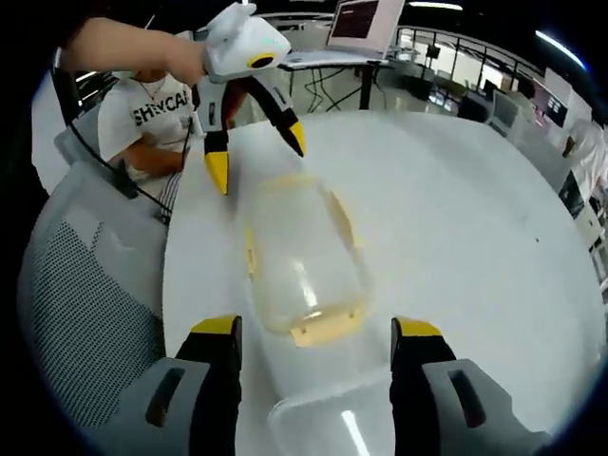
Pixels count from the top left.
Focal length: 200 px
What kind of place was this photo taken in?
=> It looks like a large indoor office or workspace with ceiling lights, desks and chairs.
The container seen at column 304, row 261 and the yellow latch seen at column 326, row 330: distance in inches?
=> My estimate is 2.8 inches.
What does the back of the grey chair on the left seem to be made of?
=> It seems to be made of a woven mesh.
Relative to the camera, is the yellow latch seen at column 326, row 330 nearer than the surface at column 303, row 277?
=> yes
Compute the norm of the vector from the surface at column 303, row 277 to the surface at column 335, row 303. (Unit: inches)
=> ~1.6 inches
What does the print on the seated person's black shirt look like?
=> The seated person's shirt is white, not black, and it has dark lettering on it.
